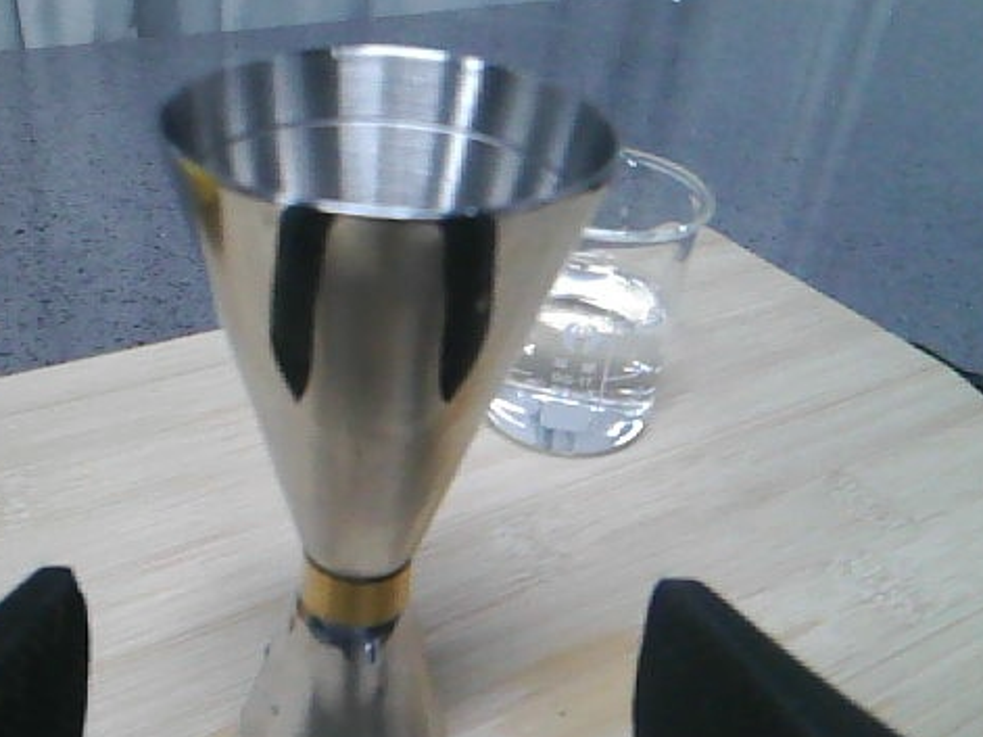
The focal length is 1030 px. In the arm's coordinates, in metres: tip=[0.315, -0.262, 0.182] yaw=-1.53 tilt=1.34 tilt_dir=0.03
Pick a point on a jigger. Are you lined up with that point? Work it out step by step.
Jigger: pixel (378, 266)
Spot straight below the gripper: (369, 643)
Gap right in the picture ≈ -0.004 m
Gap up in the picture ≈ -0.001 m
Picture right, in the arm's axes = (cos(yaw), sin(yaw)) = (cos(-1.53), sin(-1.53)) = (0.041, -0.999)
Picture up, in the arm's axes = (-sin(yaw), cos(yaw)) = (0.999, 0.041)
Move = gap right * picture right + gap up * picture up = -0.004 * (0.041, -0.999) + (-0.001) * (0.999, 0.041) = (-0.001, 0.004) m
Goal = tip + move = (0.315, -0.262) + (-0.001, 0.004) = (0.314, -0.258) m
Length of the move = sqrt((-0.001)^2 + 0.004^2) = 0.004 m
Lined up (within 0.02 m)? 0.004 < 0.02, so yes
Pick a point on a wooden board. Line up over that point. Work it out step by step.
Wooden board: pixel (819, 474)
Spot straight below the gripper: (369, 643)
Gap right in the picture ≈ 0.114 m
Gap up in the picture ≈ 0.109 m
Picture right, in the arm's axes = (cos(yaw), sin(yaw)) = (cos(-1.53), sin(-1.53)) = (0.041, -0.999)
Picture up, in the arm's axes = (-sin(yaw), cos(yaw)) = (0.999, 0.041)
Move = gap right * picture right + gap up * picture up = 0.114 * (0.041, -0.999) + 0.109 * (0.999, 0.041) = (0.114, -0.109) m
Goal = tip + move = (0.315, -0.262) + (0.114, -0.109) = (0.429, -0.371) m
Length of the move = sqrt(0.114^2 + (-0.109)^2) = 0.158 m
Lined up before the move (within 0.02 m)? 0.158 >= 0.02, so no
